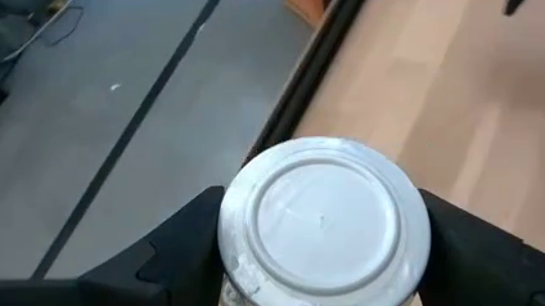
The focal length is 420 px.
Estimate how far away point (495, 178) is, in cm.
29.8
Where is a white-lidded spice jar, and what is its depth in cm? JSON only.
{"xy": [324, 237], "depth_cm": 8.6}
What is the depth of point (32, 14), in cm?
272.3
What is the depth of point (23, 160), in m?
2.065
